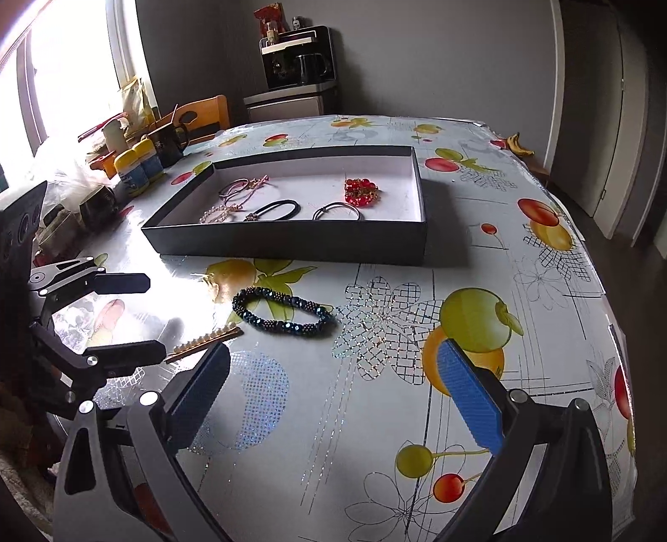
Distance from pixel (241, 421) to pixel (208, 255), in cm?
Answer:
17 cm
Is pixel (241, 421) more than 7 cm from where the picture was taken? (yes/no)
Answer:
yes
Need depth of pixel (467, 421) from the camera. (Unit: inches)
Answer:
3 in
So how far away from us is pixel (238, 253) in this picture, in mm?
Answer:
229 mm
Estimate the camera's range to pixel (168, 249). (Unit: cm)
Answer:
25 cm
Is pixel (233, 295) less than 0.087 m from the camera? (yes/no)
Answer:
no
